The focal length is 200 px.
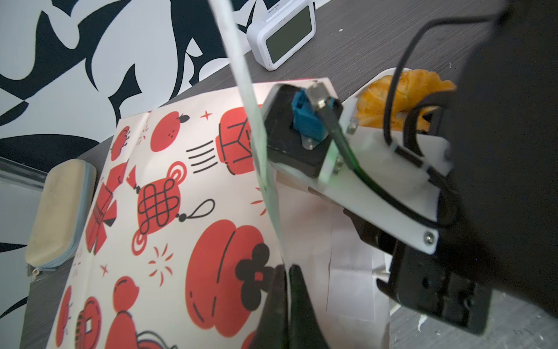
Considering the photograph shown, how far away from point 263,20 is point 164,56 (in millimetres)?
235

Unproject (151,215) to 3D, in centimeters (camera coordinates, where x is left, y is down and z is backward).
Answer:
(11.6, 3.9, -16.7)

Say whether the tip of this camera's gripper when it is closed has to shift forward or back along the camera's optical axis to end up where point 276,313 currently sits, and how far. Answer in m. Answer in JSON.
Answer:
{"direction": "back", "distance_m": 0.028}

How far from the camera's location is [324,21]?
1.416 ft

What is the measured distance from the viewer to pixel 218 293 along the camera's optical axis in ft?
0.402

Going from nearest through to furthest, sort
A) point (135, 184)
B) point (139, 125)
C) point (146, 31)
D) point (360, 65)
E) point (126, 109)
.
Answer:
point (135, 184)
point (139, 125)
point (360, 65)
point (146, 31)
point (126, 109)

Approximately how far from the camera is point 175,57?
43.1cm

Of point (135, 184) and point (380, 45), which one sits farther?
point (380, 45)

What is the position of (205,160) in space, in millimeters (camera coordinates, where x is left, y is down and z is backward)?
(69, -5, -167)

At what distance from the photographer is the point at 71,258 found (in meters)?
0.324

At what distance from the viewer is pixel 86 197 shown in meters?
0.356

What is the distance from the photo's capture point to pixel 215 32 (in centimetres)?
43.3

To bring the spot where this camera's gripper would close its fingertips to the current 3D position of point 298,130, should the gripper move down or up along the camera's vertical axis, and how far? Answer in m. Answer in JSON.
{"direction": "up", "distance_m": 0.065}

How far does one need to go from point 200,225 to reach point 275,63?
0.338m

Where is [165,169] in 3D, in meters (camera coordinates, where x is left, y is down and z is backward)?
(0.112, 0.002, -0.180)

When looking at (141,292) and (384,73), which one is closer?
(141,292)

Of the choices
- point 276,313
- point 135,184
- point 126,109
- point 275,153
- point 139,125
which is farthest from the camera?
point 126,109

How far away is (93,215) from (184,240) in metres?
0.136

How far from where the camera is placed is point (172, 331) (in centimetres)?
12.6

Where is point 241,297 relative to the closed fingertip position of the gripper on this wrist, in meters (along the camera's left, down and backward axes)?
(0.026, 0.022, -0.023)

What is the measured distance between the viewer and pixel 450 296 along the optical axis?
95 mm

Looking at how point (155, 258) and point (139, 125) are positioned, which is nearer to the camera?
point (155, 258)

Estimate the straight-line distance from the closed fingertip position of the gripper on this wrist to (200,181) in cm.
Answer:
10.4

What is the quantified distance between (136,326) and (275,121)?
169mm

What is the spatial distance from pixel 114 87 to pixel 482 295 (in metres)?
0.609

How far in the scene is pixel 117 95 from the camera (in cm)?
43.1

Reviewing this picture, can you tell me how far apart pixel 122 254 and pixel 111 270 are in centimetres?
1.5
